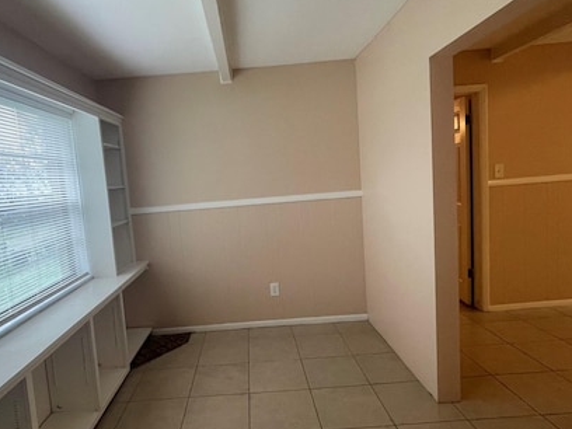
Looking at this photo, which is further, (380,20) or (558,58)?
(558,58)

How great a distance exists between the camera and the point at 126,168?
299cm

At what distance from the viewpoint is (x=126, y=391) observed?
2273mm

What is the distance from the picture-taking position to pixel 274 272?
3251 millimetres

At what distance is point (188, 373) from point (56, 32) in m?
2.50

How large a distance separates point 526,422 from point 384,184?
5.35ft

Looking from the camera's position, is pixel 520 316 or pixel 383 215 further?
pixel 520 316

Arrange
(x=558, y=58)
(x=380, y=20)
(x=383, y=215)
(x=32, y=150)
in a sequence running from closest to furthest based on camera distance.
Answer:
(x=32, y=150) → (x=380, y=20) → (x=383, y=215) → (x=558, y=58)

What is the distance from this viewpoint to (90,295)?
2.11 m

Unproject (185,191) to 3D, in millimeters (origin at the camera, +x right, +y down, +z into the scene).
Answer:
(-963, -215, 3083)

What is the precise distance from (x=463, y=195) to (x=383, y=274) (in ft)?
4.51

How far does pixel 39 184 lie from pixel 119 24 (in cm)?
112

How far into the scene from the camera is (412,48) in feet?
6.95

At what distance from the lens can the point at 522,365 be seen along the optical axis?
8.39ft

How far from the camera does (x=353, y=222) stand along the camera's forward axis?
3.29 m

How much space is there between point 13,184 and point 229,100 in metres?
1.87

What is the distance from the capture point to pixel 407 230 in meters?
2.40

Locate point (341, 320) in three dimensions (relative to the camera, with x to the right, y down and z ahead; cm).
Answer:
(50, 103, 336)

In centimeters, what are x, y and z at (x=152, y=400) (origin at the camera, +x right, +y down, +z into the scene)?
(-91, 125, 218)

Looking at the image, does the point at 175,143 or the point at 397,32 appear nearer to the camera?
the point at 397,32

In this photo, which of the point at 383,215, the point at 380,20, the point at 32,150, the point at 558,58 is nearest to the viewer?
the point at 32,150

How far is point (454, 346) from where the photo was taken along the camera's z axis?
2.12 metres

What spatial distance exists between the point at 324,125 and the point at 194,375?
2.38 metres
